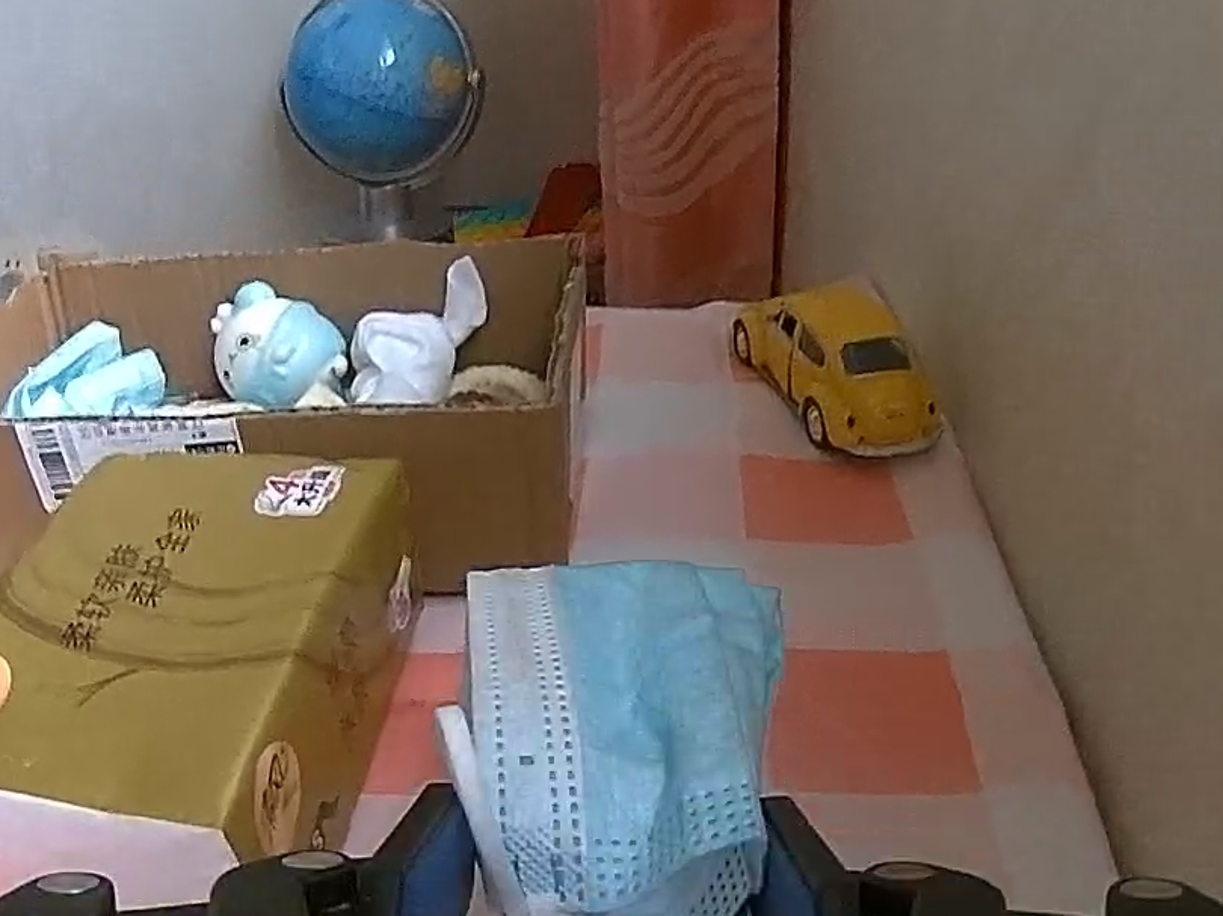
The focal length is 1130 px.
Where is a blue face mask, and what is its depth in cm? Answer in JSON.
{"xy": [634, 729], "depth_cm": 13.7}
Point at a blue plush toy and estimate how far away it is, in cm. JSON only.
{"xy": [271, 344], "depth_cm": 38.9}
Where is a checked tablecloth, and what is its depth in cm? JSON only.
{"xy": [846, 578], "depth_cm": 34.5}
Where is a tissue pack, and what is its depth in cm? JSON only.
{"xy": [168, 639], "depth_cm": 23.1}
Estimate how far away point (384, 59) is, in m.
1.020
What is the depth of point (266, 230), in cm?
131.4
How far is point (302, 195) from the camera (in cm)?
129.0
